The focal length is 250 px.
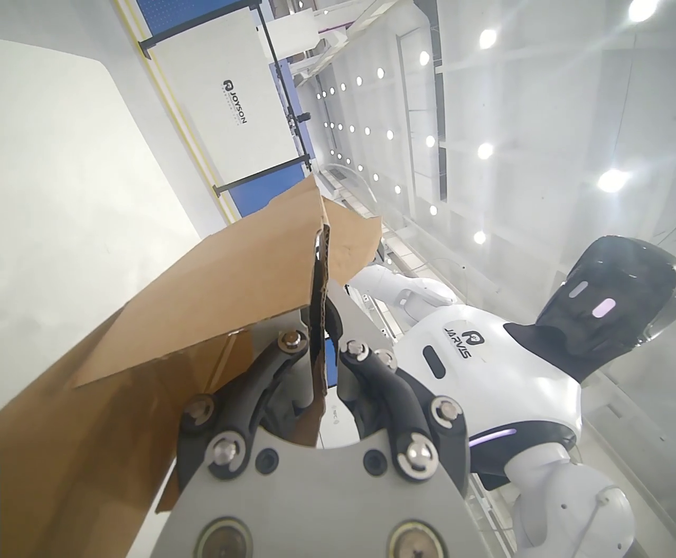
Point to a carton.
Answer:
[159, 317]

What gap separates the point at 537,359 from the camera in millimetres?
408

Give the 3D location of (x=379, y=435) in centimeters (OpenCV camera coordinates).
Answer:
(1.4, 3.9, 6.4)

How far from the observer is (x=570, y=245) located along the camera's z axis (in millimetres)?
3774

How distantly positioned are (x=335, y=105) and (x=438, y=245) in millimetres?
5024

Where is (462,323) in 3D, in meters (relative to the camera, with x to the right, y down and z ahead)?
(0.262, 0.074, 0.468)

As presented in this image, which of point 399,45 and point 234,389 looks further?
point 399,45

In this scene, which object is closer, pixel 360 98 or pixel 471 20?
pixel 471 20

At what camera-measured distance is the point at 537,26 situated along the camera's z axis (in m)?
2.892

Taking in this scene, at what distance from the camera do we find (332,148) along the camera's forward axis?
25.971ft

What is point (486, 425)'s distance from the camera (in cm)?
35.9

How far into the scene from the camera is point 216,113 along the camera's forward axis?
2576 mm

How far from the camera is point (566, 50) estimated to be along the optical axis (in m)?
2.774

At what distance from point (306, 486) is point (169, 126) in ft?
10.314

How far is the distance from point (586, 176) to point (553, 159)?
50.1 cm

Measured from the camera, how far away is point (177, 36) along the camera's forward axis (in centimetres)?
216.4

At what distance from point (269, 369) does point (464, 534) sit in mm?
62
